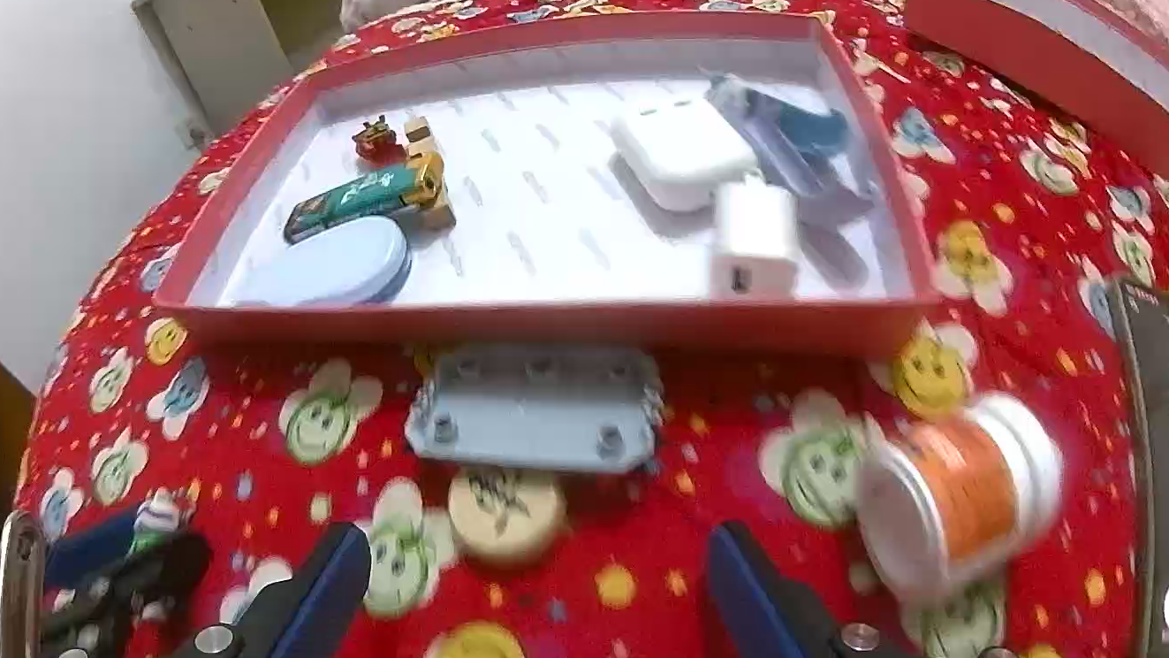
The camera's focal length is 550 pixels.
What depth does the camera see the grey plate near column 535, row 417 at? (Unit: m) 0.147 m.
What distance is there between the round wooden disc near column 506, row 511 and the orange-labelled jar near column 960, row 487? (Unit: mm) 108 mm.
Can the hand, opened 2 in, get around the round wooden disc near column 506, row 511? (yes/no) Yes.
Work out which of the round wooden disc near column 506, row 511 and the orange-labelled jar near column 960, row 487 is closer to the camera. The orange-labelled jar.
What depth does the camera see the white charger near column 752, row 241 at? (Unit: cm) 14.1 cm.
